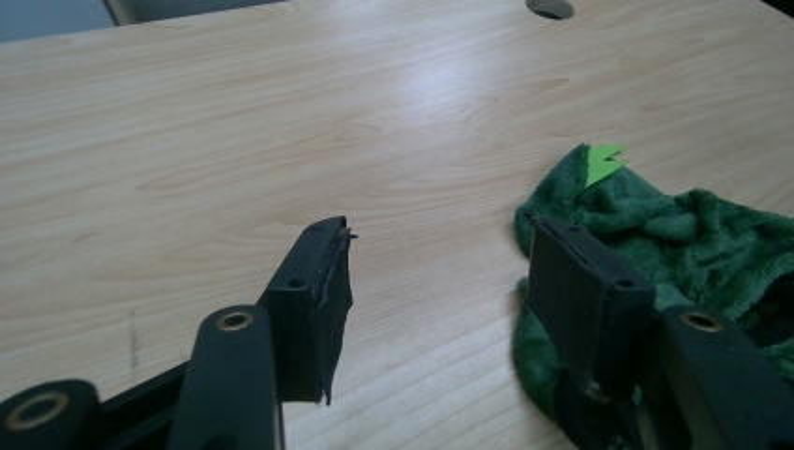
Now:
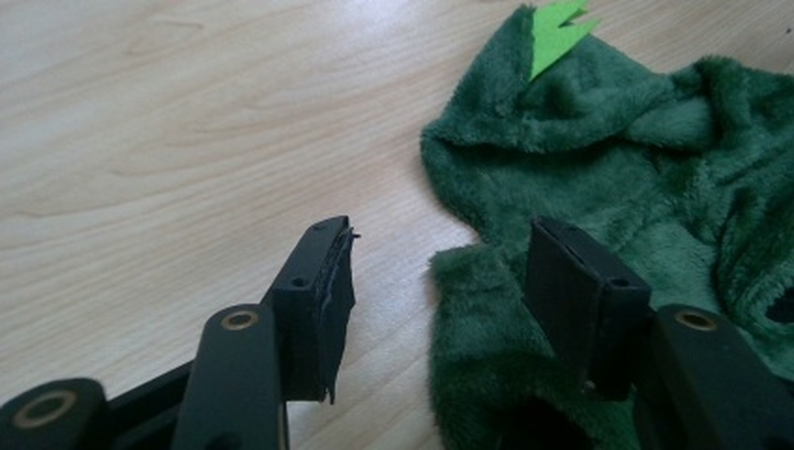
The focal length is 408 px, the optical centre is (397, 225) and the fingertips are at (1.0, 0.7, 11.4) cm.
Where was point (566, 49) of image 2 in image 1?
[608, 173]
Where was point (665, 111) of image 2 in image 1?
[669, 218]
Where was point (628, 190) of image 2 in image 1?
[642, 261]
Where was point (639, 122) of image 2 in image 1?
[651, 222]
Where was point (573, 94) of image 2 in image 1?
[611, 199]
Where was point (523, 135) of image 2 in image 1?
[578, 219]
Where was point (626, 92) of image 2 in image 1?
[643, 202]
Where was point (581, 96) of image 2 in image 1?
[615, 201]
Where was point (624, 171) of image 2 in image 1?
[641, 251]
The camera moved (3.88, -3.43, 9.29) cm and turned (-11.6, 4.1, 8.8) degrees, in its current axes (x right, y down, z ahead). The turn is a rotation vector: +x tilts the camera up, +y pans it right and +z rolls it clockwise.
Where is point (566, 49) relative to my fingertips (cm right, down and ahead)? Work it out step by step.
Match in image 1: (608, 173)
Lens distortion: small
With the camera's turn undone = (608, 173) rotated by (11.6, -4.1, -8.8) degrees = (566, 58)
Parallax in y = 58 - 49 = 9 px, too small to triangulate
Depth: about 14.0 cm
Right of the camera = (x - centre x) * depth / focal length = (566 - 397) * 14.0 / 408 = 5.8 cm
Down from the camera = (y - centre y) * depth / focal length = (49 - 225) * 14.0 / 408 = -6.0 cm
Offset = (right, down, depth) - fingertips = (5.8, -6.0, 14.0) - (1.0, 0.7, 11.4) = (4.8, -6.7, 2.6) cm
Between the fingers? no
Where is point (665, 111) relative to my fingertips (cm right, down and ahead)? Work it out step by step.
Match in image 1: (669, 218)
Lens distortion: small
With the camera's turn undone = (669, 218) rotated by (11.6, -4.1, -8.8) degrees = (627, 97)
Parallax in x = 627 - 665 = -38 px
Pixels from centre = 627 - 397 = 230 px
Depth = (focal length * move right - pixels from centre * move ahead) / parallax = (408 * 3.88 - 230 * 9.29) / (-38) = (1583.04 - 2136.7) / (-38) = -553.66 / (-38) = 14.6 cm
Right of the camera = (x - centre x) * depth / focal length = (665 - 397) * 14.6 / 408 = 9.6 cm
Down from the camera = (y - centre y) * depth / focal length = (111 - 225) * 14.6 / 408 = -4.1 cm
Offset = (right, down, depth) - fingertips = (9.6, -4.1, 14.6) - (1.0, 0.7, 11.4) = (8.6, -4.8, 3.2) cm
Between the fingers? no
